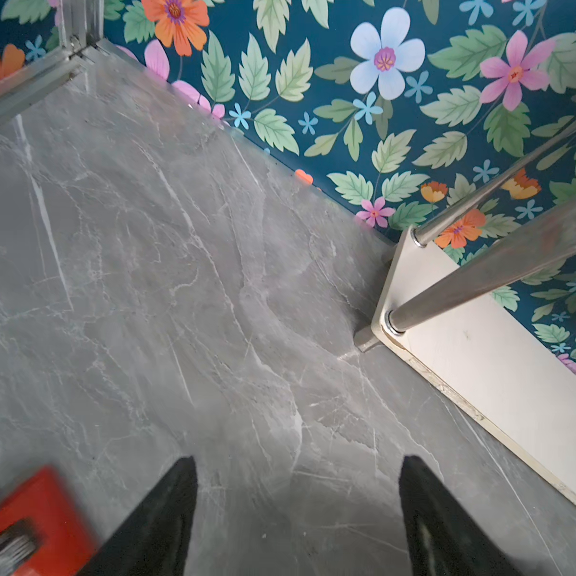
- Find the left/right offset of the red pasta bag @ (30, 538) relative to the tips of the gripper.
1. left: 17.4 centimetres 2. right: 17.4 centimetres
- 1. left: 17.4 centimetres
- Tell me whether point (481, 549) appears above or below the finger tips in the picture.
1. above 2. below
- 2. below
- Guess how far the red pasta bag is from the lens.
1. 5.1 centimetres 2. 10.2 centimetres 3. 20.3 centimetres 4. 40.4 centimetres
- 3. 20.3 centimetres
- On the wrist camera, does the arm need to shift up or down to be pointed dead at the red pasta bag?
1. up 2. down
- 2. down
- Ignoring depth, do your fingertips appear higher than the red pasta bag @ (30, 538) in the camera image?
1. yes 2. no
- 1. yes
